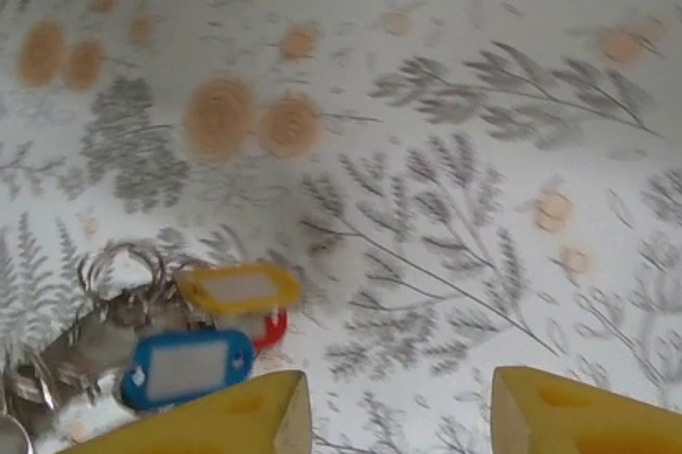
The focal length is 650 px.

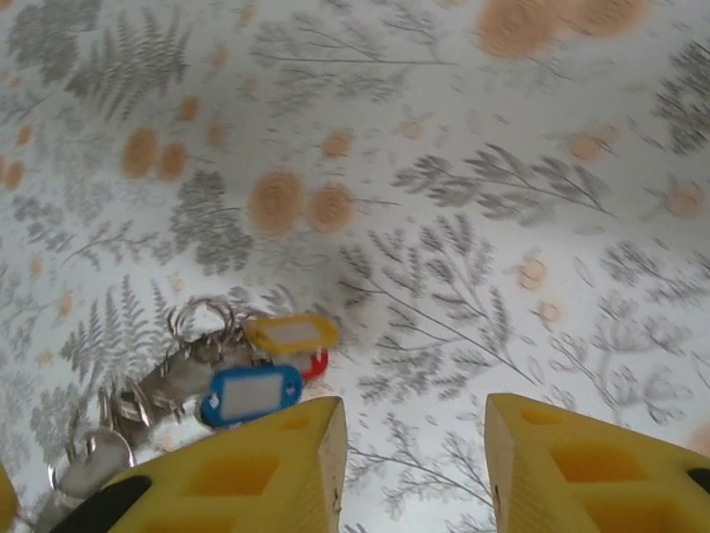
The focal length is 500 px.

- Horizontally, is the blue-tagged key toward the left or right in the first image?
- left
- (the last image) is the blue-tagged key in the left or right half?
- left
